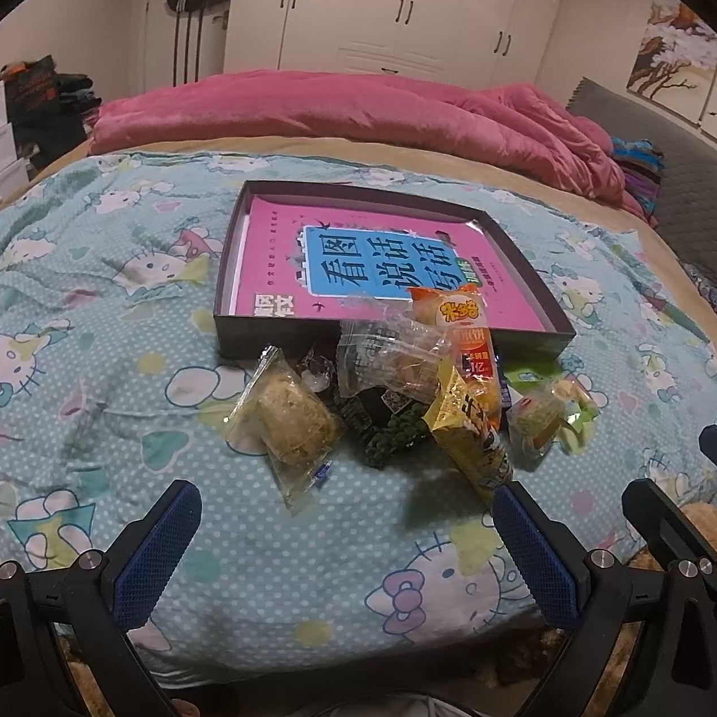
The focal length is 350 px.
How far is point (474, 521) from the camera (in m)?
0.197
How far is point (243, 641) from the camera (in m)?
0.144
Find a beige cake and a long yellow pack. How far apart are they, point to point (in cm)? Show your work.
Beige cake: at (293, 420), depth ≈ 18.3 cm
Long yellow pack: at (469, 432), depth ≈ 15.8 cm
Gap across the image ≈ 8.6 cm
Depth gap = 18.3 - 15.8 = 2.5 cm
Straight-line distance = √(gap across the image² + depth gap²) = √(8.6² + 2.5²) = 9.0 cm
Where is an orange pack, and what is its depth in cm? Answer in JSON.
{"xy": [472, 347], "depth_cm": 20.3}
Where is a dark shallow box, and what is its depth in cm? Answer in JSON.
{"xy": [267, 341], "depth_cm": 22.5}
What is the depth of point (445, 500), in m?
0.201
